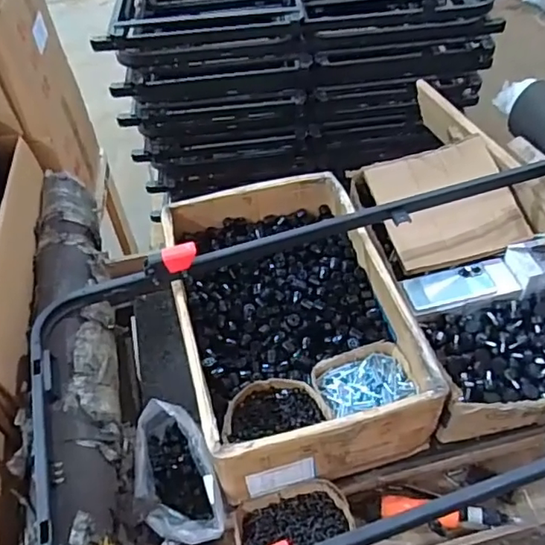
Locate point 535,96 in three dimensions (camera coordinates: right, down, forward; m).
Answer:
(0.612, -0.409, 1.306)

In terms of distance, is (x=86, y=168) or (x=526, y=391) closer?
(x=526, y=391)

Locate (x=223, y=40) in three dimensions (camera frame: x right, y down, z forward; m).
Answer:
(-0.135, -0.644, 1.573)

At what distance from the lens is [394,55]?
5.445 ft

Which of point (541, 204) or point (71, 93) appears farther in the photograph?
point (71, 93)

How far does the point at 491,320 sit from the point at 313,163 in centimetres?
103.4

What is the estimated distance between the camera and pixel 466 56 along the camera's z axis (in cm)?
168.8

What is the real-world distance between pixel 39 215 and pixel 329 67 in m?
0.95

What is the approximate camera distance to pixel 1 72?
1030 mm

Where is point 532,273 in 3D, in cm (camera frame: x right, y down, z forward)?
(48.8, 0.2, 105.6)

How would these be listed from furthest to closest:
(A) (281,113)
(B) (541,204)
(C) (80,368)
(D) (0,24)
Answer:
(A) (281,113) > (B) (541,204) > (D) (0,24) > (C) (80,368)

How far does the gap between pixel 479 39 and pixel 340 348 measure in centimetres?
113.6

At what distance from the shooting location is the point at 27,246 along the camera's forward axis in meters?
1.03

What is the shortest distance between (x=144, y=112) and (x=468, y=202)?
1.01 metres

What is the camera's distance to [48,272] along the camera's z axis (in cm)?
99.9

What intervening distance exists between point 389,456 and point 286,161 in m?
1.21

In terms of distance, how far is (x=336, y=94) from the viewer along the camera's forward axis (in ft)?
5.67

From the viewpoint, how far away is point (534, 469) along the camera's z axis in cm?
68.3

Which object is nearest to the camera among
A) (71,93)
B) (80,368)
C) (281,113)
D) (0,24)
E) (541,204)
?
(80,368)

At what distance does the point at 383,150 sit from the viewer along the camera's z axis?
1.89 meters

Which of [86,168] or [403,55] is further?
[403,55]

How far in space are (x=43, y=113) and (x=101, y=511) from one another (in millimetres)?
776

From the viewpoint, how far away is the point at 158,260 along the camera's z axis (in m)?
0.92
